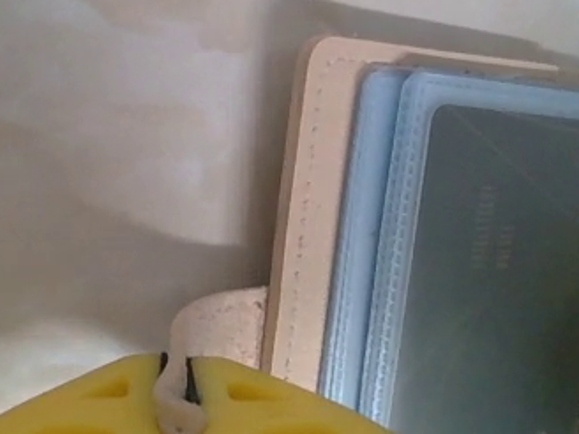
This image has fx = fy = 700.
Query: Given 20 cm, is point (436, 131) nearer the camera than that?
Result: Yes.
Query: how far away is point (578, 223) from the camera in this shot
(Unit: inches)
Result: 6 in.
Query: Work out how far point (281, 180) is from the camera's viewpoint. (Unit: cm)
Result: 12 cm.
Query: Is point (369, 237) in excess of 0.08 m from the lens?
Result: Yes.
